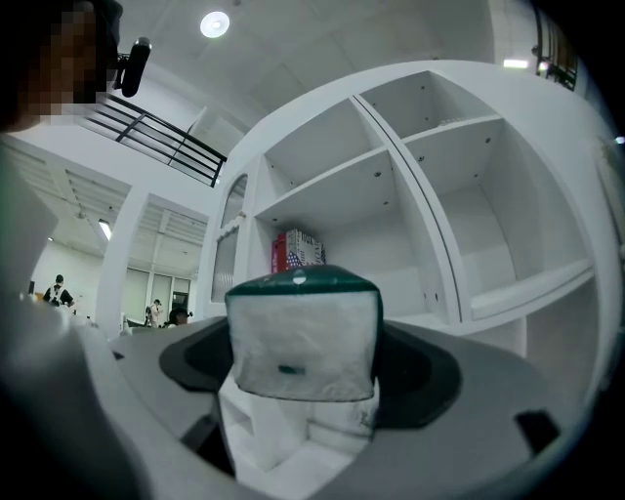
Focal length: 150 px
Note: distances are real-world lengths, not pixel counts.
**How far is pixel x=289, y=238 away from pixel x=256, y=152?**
approx 130.7 cm

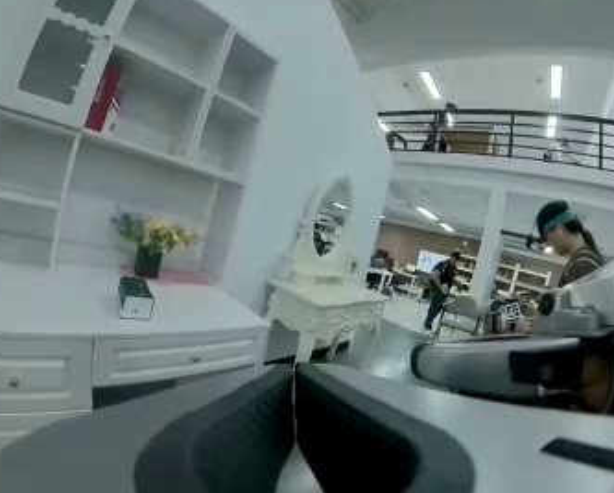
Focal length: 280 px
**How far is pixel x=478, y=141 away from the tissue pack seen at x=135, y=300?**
approx 520.0 cm

